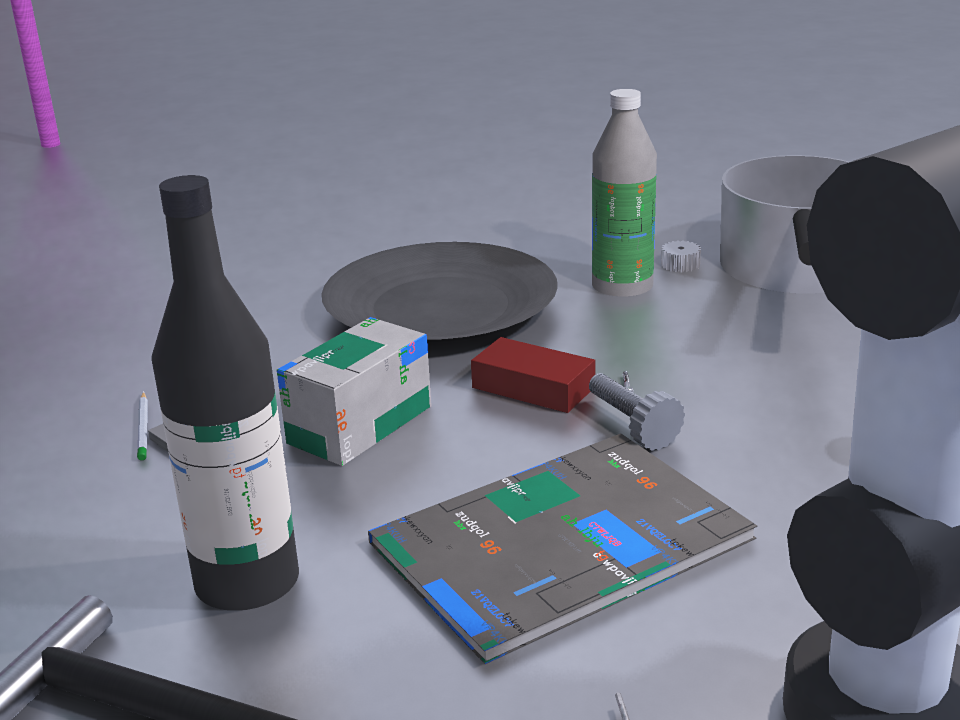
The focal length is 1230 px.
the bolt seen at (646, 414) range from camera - 100 cm.
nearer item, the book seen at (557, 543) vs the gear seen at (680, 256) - The book.
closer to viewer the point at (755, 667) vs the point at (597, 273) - The point at (755, 667).
